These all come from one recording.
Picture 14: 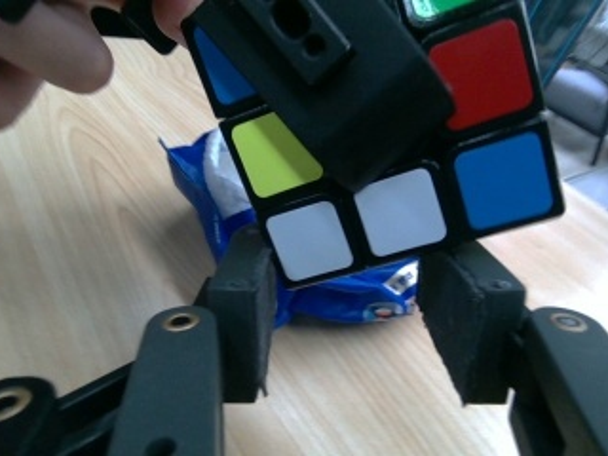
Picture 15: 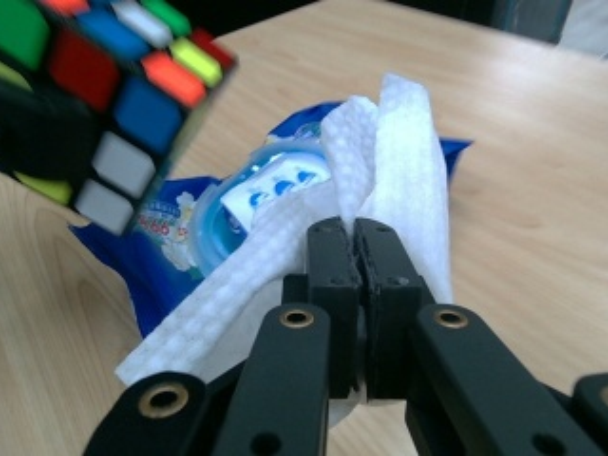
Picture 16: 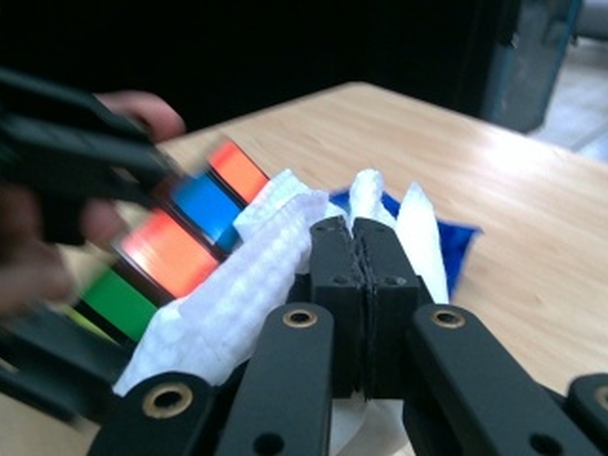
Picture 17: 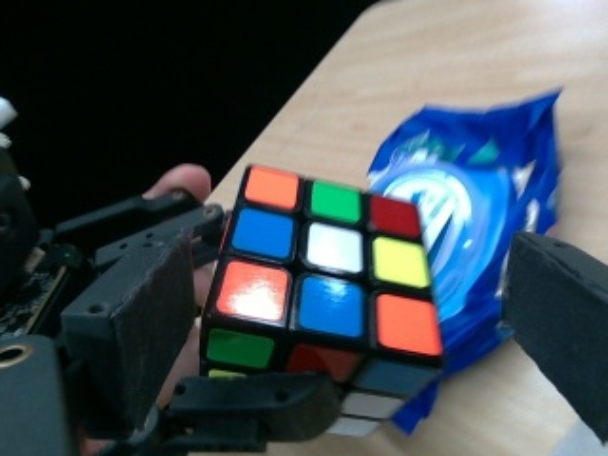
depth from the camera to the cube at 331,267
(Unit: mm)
90 mm.

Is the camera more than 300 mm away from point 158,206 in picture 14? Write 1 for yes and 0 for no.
0

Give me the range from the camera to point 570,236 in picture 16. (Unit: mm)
334 mm.

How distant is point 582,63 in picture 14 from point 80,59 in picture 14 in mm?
3951 mm.

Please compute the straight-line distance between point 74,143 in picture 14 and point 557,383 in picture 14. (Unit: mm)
288 mm.

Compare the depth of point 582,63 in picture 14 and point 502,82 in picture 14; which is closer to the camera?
Point 502,82 in picture 14.

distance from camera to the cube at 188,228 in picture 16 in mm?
93 mm.

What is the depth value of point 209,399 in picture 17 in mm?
86 mm.

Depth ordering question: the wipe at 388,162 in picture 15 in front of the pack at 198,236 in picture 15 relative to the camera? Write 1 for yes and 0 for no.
1

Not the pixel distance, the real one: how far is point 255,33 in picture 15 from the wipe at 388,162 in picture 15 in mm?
429 mm.

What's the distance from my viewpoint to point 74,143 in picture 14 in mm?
268 mm.

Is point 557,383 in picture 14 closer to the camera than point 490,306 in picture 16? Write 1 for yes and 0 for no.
1

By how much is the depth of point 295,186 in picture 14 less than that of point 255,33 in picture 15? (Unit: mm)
427 mm.

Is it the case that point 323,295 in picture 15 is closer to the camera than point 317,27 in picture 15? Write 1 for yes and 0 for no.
1

